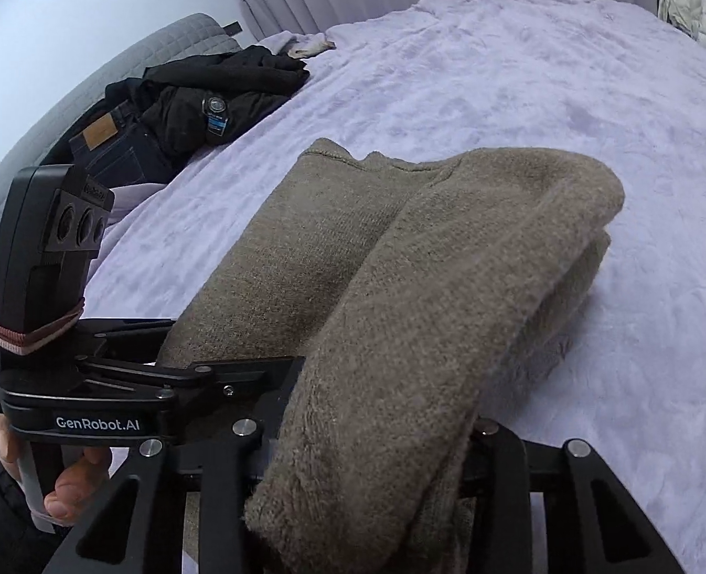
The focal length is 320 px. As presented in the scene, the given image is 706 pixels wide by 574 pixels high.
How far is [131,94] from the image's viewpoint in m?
0.503

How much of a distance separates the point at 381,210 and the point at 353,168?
6.4cm

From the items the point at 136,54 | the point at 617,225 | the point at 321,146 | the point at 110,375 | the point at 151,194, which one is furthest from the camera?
the point at 136,54

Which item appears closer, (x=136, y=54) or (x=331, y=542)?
(x=331, y=542)

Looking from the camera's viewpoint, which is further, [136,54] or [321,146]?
[136,54]

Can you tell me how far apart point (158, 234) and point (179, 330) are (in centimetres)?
41.6

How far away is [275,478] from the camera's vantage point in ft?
0.216

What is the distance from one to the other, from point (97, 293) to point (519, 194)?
0.647 metres

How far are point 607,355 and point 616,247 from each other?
79mm

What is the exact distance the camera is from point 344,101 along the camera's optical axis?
17.67 inches

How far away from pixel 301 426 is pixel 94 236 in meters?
0.168

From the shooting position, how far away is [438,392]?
0.253 ft

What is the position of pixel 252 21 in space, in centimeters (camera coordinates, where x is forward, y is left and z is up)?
(151.0, 68.5, 174.5)

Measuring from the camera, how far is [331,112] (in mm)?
440

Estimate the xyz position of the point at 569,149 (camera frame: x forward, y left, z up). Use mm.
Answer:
(216, -188, 120)

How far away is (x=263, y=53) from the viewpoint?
1.979 feet

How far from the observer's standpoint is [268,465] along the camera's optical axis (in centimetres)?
7.1

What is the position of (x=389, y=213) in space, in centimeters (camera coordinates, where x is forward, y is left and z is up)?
(17.5, -2.0, 4.0)

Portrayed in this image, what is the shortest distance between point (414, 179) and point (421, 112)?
21.5 cm

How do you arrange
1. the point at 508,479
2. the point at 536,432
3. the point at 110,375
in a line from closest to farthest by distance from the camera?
the point at 508,479
the point at 110,375
the point at 536,432

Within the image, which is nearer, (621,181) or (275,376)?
(275,376)

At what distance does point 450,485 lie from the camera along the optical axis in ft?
0.212

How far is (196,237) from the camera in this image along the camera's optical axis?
0.397 meters
